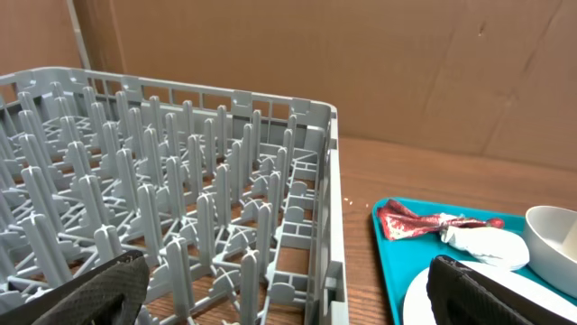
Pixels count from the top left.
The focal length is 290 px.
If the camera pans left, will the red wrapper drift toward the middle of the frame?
No
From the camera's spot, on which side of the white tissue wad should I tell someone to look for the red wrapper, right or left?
Left
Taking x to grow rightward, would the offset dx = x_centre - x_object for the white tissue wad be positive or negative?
Negative
